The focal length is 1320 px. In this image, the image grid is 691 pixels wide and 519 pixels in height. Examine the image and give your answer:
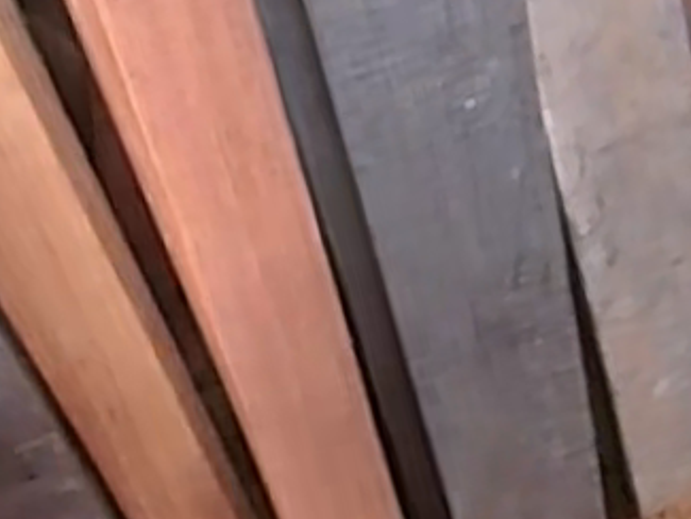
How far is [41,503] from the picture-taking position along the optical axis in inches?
49.36

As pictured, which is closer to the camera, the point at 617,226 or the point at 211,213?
the point at 211,213

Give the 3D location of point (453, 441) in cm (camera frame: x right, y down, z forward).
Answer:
(10.0, 16.6, 121.7)

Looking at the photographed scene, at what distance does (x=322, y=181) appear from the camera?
106.5 centimetres

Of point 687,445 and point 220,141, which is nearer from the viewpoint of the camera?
point 220,141

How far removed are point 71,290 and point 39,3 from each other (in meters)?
0.55

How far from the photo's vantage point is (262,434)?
117.3 cm

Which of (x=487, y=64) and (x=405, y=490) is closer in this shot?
(x=487, y=64)

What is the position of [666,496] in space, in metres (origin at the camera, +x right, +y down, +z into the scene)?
(0.342, 0.253, 1.402)

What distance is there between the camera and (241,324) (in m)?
1.08

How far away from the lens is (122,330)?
119.9 cm

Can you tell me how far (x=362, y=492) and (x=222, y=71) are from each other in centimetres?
47.5

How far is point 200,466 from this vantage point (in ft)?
4.31

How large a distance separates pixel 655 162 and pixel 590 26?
0.15m

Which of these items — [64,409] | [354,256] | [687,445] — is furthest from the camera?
[687,445]

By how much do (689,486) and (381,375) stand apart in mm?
428

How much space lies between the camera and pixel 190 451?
1298 mm

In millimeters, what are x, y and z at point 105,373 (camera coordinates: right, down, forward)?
(-216, 102, 1227)

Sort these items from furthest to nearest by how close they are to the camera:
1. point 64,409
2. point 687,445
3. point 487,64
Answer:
point 687,445, point 64,409, point 487,64

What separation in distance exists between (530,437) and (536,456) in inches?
1.30

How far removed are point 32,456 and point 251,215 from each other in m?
0.37

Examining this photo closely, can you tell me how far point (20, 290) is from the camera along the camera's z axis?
1163mm

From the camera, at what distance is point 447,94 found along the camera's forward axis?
934mm
